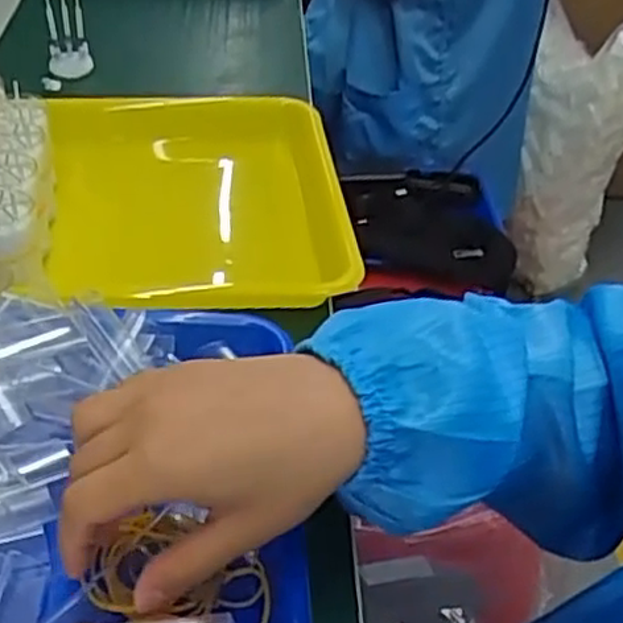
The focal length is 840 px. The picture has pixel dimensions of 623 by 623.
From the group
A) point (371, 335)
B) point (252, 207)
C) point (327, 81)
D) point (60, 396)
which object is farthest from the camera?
point (327, 81)

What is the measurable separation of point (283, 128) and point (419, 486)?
1.370 feet

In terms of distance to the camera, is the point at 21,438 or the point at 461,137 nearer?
the point at 21,438

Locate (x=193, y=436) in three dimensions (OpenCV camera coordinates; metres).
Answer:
(-0.045, 0.048, 0.315)

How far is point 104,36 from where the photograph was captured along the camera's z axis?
2.797 ft

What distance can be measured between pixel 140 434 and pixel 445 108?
109.8 centimetres

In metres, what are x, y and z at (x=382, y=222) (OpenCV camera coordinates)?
(0.092, -0.119, 1.183)

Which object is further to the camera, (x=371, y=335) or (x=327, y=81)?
(x=327, y=81)

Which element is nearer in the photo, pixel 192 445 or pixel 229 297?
pixel 192 445

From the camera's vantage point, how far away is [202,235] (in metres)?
0.737

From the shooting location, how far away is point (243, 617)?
35.4 centimetres

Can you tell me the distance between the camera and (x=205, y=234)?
73.8cm

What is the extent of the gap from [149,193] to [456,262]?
0.521 m

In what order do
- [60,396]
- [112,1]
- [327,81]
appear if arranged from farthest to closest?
[327,81] → [112,1] → [60,396]

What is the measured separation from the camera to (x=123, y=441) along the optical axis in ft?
1.054

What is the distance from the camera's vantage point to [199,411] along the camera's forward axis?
0.322m

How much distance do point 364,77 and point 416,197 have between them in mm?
198

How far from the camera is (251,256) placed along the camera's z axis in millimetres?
728

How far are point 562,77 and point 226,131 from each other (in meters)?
1.105

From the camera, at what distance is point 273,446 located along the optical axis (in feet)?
1.042

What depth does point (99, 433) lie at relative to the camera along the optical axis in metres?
0.337

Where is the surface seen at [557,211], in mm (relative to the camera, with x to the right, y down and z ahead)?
(446, -179, 1647)

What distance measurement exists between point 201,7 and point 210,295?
1.713 ft
